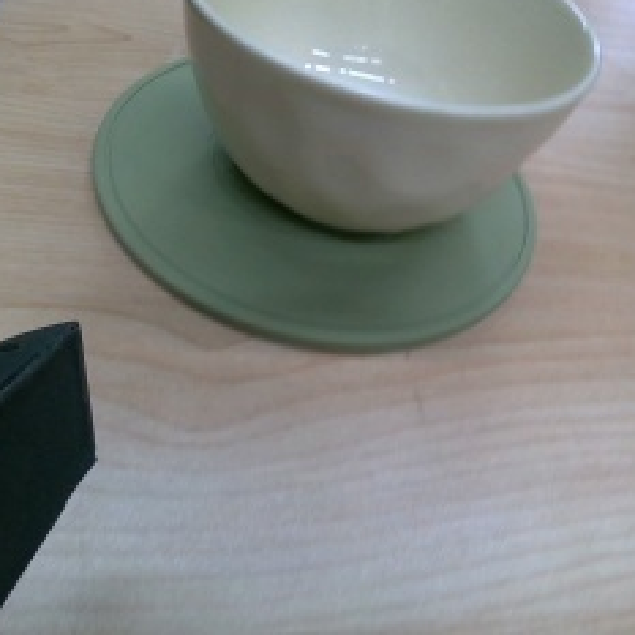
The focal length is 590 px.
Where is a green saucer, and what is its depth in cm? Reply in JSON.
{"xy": [325, 287], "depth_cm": 17.9}
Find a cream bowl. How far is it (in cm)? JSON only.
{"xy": [317, 77], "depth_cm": 13.1}
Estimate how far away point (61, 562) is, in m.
0.12
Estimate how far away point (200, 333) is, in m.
0.17
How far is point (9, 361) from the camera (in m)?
0.07
